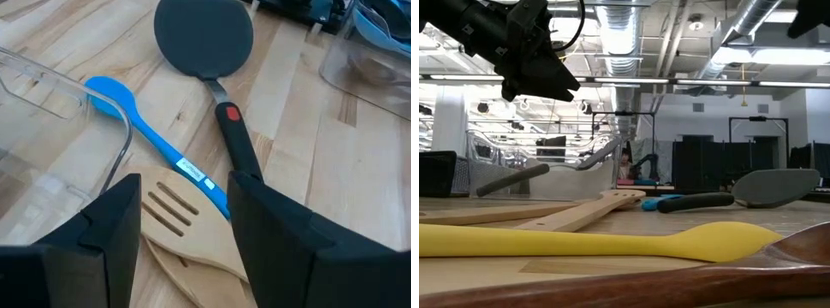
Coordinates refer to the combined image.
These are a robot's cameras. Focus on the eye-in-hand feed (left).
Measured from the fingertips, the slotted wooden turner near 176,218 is 154 mm away.
